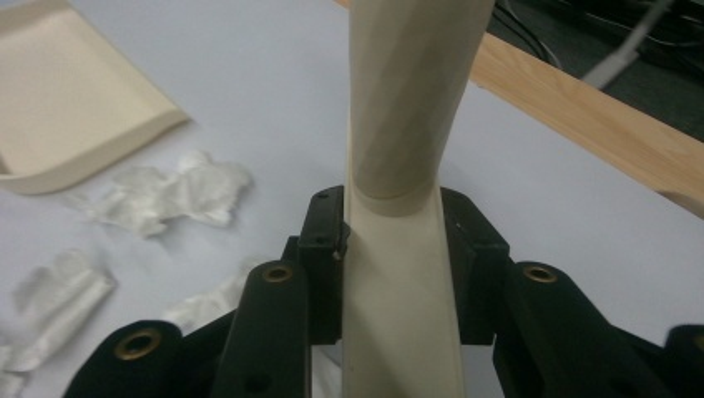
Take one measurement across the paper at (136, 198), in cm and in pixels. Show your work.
Physical span ≈ 9.1 cm
Edge pixels: (73, 206), (247, 184)
Span in the image = sqrt((247 - 73)^2 + (206 - 184)^2) = 175 px
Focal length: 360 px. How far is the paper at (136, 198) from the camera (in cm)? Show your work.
Distance from the camera = focal length * physical span / span in the image = 360 * 9.1 / 175 = 18.7 cm
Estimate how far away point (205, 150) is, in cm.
21.5
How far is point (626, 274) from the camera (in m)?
0.182
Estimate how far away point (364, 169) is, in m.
0.087
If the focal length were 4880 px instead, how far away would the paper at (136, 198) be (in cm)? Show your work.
Distance from the camera = focal length * physical span / span in the image = 4880 * 9.1 / 175 = 253.8 cm
